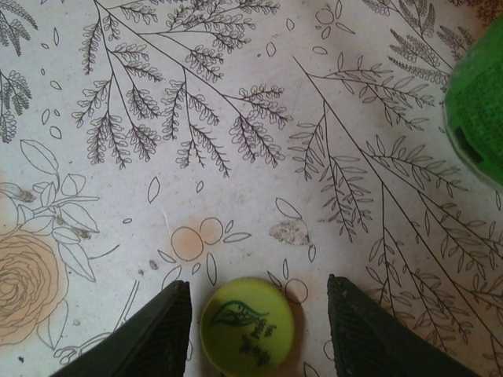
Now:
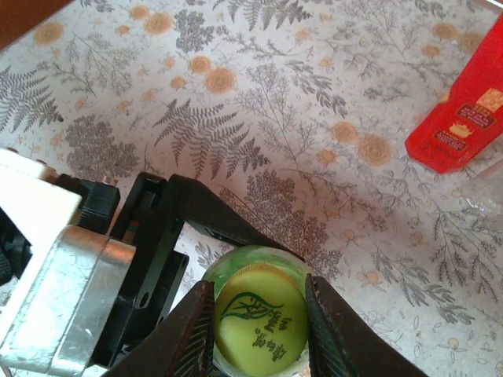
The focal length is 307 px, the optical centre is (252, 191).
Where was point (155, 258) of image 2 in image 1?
moved
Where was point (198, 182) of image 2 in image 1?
moved
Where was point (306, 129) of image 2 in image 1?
out of view
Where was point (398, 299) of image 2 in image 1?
out of view
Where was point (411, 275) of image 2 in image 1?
out of view
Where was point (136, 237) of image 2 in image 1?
out of view
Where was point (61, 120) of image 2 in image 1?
out of view
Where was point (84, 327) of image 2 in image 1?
moved
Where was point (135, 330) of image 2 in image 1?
moved
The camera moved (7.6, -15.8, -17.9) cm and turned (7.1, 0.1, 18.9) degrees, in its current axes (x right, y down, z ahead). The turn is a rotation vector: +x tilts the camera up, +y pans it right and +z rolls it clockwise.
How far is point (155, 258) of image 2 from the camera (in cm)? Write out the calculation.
Same point in image 1: it moved, so can't triangulate
Estimated depth ≈ 15.3 cm
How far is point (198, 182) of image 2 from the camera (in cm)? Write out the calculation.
Same point in image 1: it moved, so can't triangulate
Estimated depth ≈ 16.2 cm
